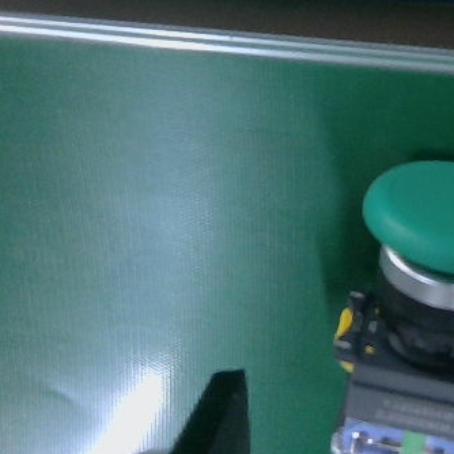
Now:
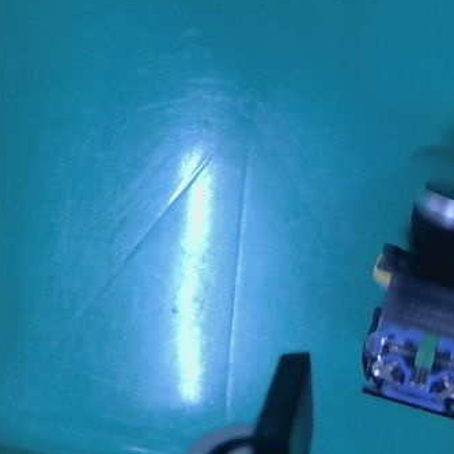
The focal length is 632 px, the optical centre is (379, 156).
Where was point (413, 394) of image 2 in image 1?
out of view
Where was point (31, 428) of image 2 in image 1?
out of view
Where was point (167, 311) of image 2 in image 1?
out of view
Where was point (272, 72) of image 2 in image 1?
out of view
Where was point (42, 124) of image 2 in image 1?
out of view
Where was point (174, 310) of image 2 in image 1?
out of view
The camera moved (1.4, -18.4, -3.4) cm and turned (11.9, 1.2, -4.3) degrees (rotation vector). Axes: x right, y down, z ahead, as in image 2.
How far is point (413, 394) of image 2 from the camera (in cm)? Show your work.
In image 1: out of view, so can't triangulate
Estimated depth ≈ 19.1 cm
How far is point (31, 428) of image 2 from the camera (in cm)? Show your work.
In image 1: out of view, so can't triangulate
Estimated depth ≈ 24.4 cm
